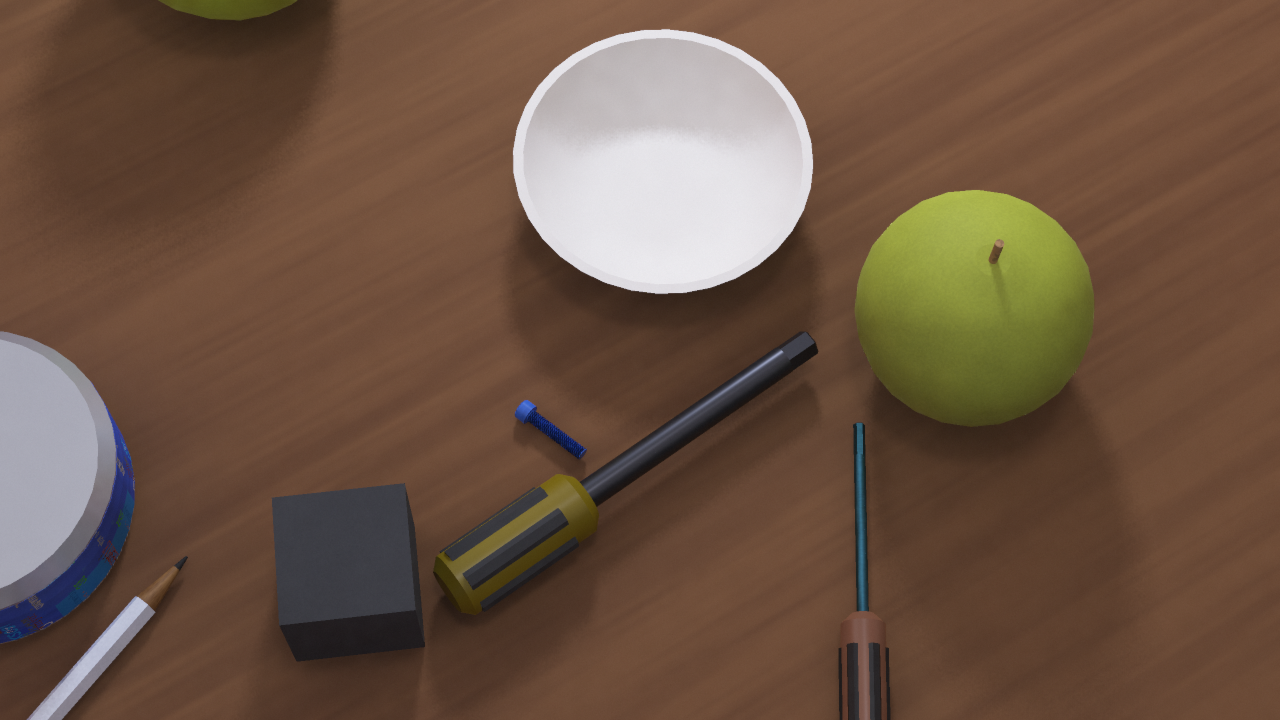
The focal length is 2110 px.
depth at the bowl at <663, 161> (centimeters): 65.1
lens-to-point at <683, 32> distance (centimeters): 64.7
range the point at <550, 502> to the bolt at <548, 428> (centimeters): 3.3
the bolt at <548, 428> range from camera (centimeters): 61.5
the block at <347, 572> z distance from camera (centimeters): 56.3
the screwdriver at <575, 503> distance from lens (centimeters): 58.9
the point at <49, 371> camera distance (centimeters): 58.5
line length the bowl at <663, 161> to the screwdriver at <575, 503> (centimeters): 12.2
